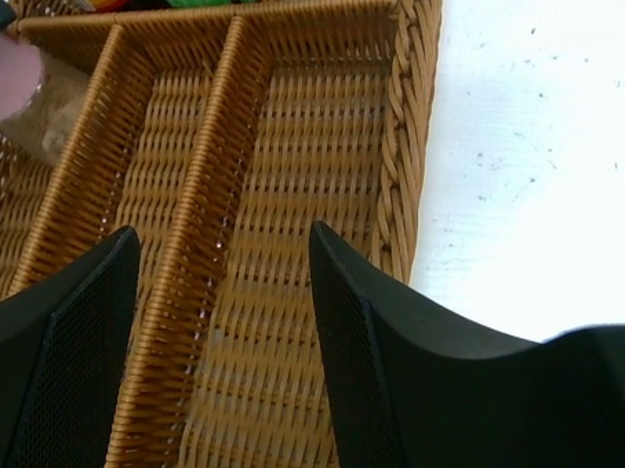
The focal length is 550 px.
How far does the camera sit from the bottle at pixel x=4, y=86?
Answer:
Somewhere near 289 mm.
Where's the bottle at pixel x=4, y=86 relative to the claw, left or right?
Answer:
That's left.
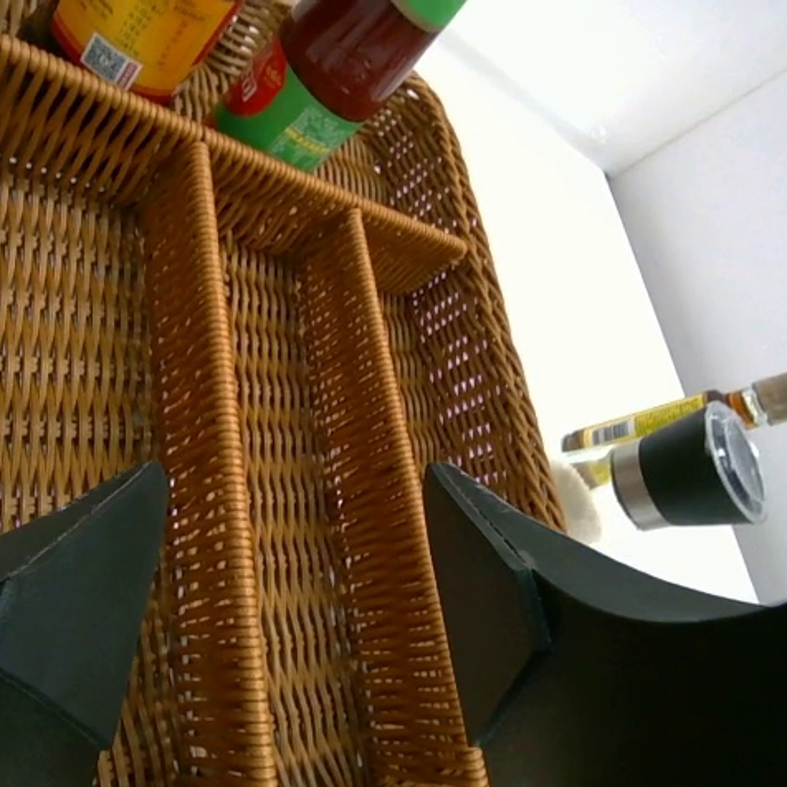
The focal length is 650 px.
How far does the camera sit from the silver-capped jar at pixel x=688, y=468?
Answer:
Somewhere near 309 mm.
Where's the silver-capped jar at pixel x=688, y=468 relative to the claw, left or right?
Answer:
That's right.
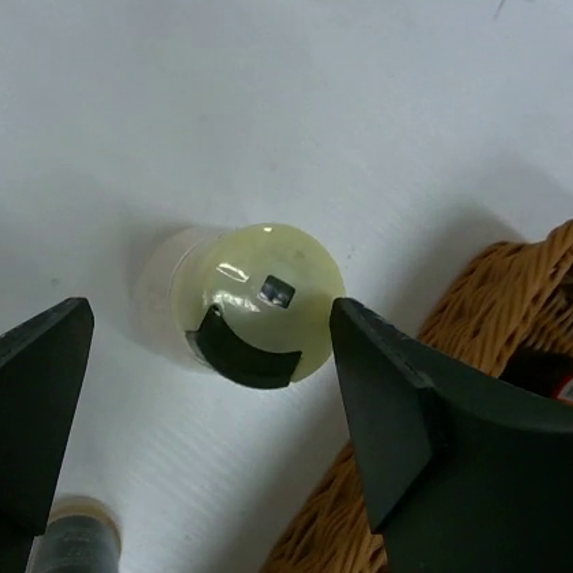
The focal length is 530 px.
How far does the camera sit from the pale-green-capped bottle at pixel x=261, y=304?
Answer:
Somewhere near 150 mm.
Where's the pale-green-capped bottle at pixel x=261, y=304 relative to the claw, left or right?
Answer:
That's right.
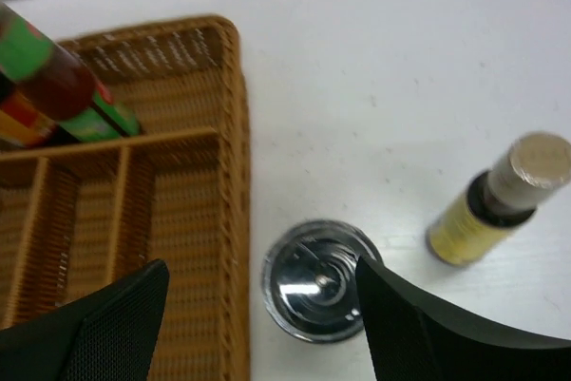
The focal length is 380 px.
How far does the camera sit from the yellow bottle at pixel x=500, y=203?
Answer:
Somewhere near 187 mm.
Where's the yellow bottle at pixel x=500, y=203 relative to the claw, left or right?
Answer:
That's right.
